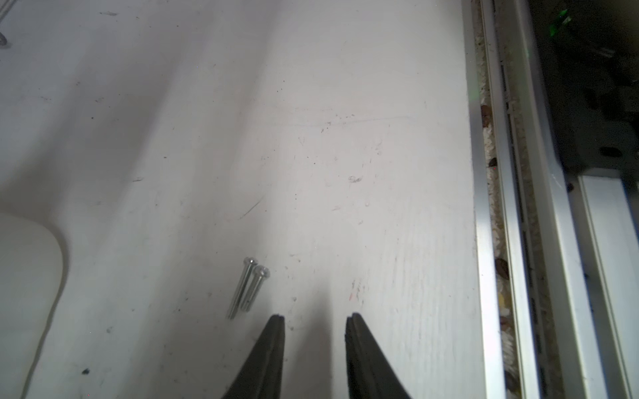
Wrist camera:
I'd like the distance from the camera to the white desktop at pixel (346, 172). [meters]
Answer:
0.152 m.
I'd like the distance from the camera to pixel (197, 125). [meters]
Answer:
0.175 m.
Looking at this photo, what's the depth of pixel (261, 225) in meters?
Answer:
0.145 m.
